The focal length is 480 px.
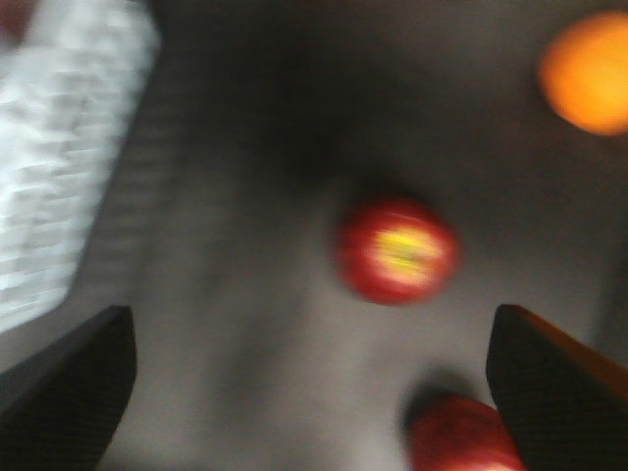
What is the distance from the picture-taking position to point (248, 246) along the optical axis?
1.194 ft

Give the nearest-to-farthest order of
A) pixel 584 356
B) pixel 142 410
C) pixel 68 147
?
pixel 584 356 < pixel 68 147 < pixel 142 410

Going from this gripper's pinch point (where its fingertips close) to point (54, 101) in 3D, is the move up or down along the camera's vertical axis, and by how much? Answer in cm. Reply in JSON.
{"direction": "up", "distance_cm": 9.6}

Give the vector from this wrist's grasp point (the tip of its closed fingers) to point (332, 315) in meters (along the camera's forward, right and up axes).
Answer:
(0.244, 0.011, -0.042)

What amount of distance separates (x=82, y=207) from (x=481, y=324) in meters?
0.30

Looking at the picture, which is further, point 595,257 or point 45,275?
point 595,257

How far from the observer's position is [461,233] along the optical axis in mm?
374

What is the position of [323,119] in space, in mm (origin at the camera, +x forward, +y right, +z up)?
(375, 5, 77)

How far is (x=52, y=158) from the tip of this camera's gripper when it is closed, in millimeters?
233

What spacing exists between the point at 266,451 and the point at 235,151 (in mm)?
222

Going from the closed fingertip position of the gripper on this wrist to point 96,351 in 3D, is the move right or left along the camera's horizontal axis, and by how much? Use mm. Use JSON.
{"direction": "left", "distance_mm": 45}

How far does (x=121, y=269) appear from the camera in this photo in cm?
35.6

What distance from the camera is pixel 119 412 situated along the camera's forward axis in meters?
0.11

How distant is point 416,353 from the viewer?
0.37m

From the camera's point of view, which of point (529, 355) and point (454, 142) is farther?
point (454, 142)

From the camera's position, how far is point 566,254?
37.6 cm

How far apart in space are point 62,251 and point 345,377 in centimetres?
21.3

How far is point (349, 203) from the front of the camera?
1.217ft

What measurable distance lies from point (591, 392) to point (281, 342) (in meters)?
0.29

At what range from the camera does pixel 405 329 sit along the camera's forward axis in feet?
1.21

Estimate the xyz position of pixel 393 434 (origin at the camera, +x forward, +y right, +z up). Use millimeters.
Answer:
(362, 56, -159)

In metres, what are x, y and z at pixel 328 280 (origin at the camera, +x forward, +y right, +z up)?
(0.366, 0.008, -0.046)

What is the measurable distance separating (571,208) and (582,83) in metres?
0.10

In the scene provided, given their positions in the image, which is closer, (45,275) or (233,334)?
(45,275)

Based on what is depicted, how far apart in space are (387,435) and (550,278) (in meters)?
0.17

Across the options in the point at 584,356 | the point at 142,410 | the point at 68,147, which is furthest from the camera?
the point at 142,410

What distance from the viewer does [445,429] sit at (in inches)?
13.23
